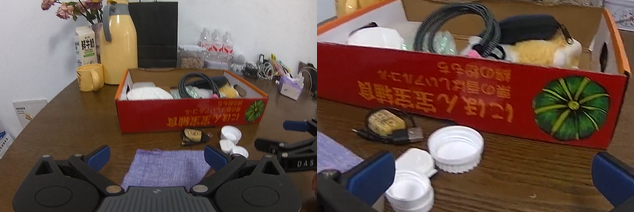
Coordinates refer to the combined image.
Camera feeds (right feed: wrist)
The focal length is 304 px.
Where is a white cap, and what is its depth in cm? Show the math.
Location: (455, 147)
Opposite edges: (428, 149), (483, 149)
Size in pixels = 483 - 428 = 55 px
Real size ≈ 4.2 cm
Depth = focal length × real size / size in pixels = 304 × 4.2 / 55 = 23.2 cm
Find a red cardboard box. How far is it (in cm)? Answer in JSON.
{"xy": [460, 98], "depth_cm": 25.0}
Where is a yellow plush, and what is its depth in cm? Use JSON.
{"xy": [547, 48], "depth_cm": 28.5}
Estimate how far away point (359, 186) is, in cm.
9.6
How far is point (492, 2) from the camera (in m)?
0.440
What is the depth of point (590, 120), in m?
0.228
